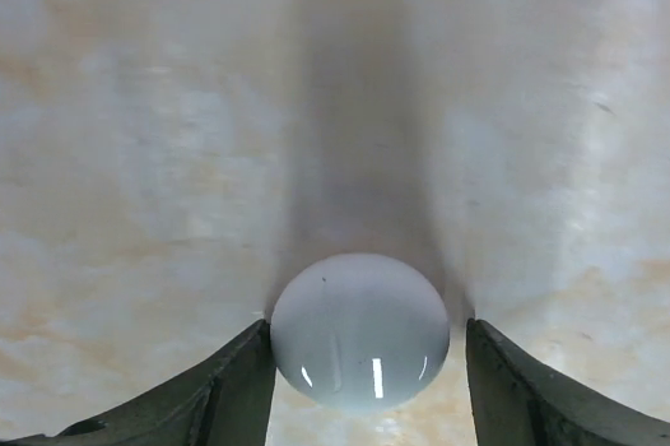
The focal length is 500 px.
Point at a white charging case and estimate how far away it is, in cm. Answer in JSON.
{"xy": [359, 333], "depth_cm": 12.7}
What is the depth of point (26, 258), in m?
0.139
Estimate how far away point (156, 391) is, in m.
0.093
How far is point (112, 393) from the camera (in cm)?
16.6
